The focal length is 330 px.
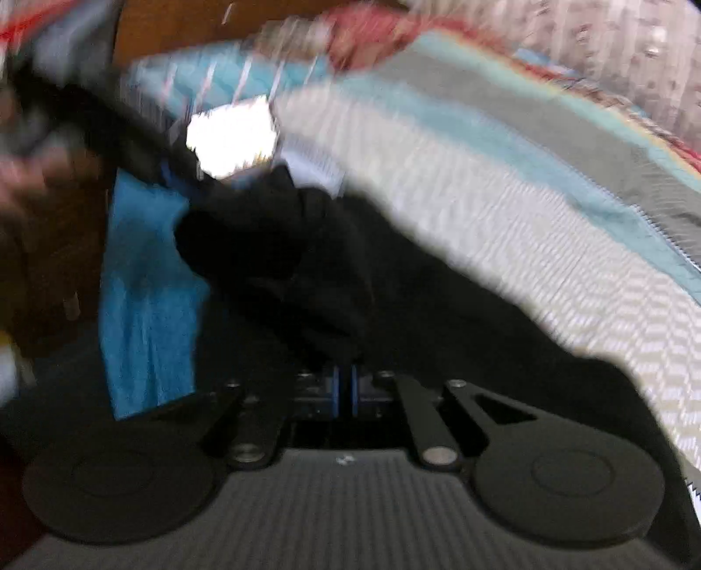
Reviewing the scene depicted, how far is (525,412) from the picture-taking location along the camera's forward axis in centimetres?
7.0

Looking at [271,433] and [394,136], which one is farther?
[394,136]

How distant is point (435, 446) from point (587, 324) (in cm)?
23.8

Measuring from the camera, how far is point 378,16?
0.84 metres

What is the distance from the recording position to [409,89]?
2.009ft

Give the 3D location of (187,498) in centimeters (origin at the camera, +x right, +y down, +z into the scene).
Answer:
(-2.7, 3.5, 4.1)

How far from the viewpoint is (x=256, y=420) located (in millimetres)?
68

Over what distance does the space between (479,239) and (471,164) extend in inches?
7.76

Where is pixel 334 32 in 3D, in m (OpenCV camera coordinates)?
(-0.048, -0.804, 0.807)

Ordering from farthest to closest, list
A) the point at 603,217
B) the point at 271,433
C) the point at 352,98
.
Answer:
the point at 352,98
the point at 603,217
the point at 271,433

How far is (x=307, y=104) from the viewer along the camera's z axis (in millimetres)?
658

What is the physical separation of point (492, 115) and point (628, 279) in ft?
1.26

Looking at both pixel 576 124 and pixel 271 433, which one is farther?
pixel 576 124

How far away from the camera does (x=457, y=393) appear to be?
0.08 metres

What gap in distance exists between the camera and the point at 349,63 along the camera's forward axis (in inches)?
29.94

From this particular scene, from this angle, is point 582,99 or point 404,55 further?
point 404,55

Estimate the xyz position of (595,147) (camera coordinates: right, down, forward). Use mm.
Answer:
(416, -234, 400)

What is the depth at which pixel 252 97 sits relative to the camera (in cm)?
70.3

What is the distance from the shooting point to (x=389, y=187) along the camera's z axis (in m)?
0.37

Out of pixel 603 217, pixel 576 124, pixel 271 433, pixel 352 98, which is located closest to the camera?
pixel 271 433

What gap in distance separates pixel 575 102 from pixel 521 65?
0.47m

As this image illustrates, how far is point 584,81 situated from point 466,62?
457mm

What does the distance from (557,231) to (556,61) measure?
1.03 metres
